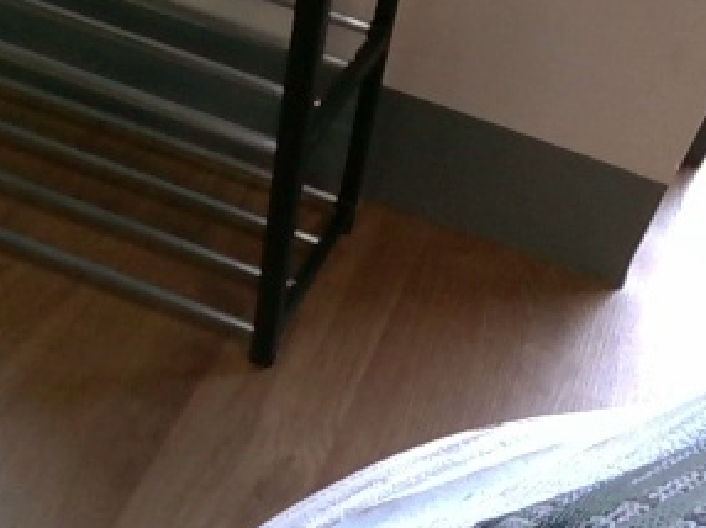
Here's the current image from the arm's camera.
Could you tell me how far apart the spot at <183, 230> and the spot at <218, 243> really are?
Approx. 3.4 cm.
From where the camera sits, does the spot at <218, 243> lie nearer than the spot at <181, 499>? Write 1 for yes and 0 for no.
0
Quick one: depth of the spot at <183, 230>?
Approx. 89.5 cm.
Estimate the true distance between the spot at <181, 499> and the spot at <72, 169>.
Approx. 38.1 cm.
